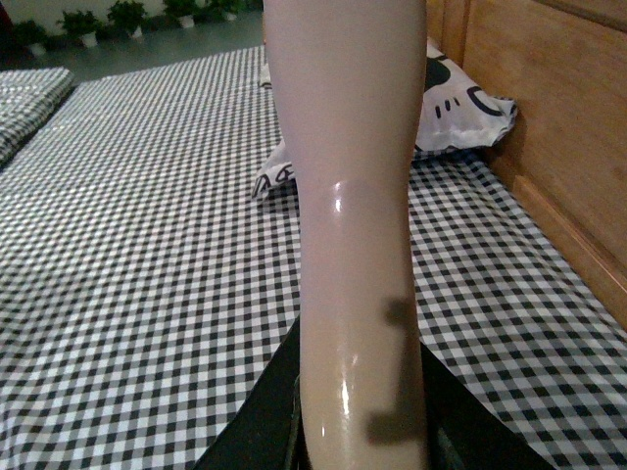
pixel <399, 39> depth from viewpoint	9 cm
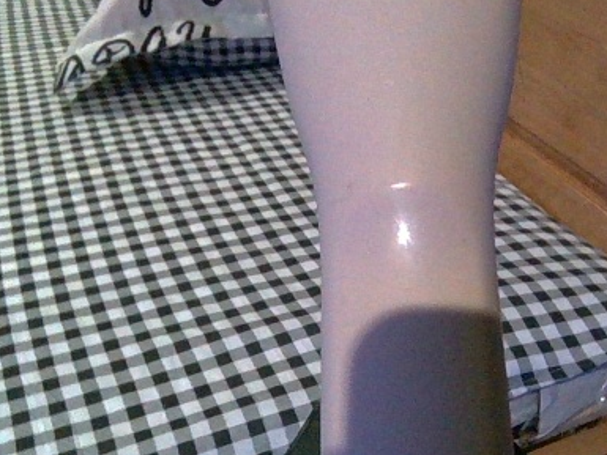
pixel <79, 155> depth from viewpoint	64 cm
